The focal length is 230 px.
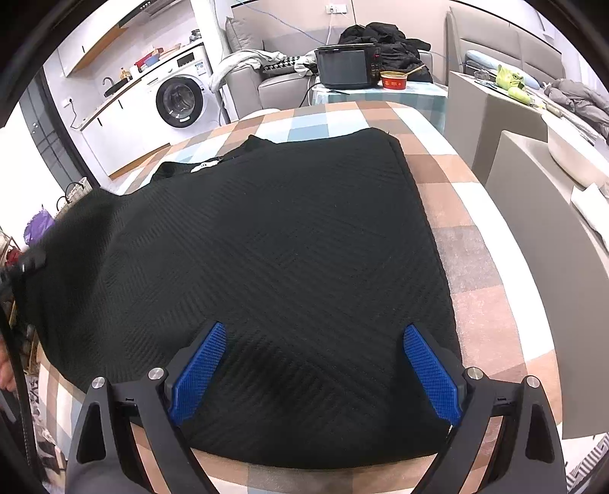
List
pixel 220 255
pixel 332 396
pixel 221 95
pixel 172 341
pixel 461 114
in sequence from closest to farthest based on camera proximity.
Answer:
1. pixel 332 396
2. pixel 172 341
3. pixel 220 255
4. pixel 461 114
5. pixel 221 95

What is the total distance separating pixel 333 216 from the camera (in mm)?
196

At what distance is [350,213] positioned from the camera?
0.636 feet

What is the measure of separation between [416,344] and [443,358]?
2.4cm

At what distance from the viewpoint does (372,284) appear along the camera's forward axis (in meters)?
0.152

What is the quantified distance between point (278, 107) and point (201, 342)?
182.2cm

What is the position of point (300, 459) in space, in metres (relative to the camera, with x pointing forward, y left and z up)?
(0.093, 0.007, -0.109)

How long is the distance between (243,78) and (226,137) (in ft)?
4.568

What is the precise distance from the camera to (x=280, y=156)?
26.0 cm

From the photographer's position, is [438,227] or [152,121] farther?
[152,121]

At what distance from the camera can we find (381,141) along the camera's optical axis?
0.802ft

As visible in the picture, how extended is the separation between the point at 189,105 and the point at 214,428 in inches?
91.87

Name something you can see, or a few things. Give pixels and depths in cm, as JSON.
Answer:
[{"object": "checked tablecloth", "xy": [491, 266], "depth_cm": 16.1}]

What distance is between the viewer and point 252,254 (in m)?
0.184

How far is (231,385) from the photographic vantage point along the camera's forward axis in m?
0.121

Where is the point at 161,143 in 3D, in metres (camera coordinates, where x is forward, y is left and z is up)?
(1.837, 1.621, 1.268)

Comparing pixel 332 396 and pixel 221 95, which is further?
pixel 221 95

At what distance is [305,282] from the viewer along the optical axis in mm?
161
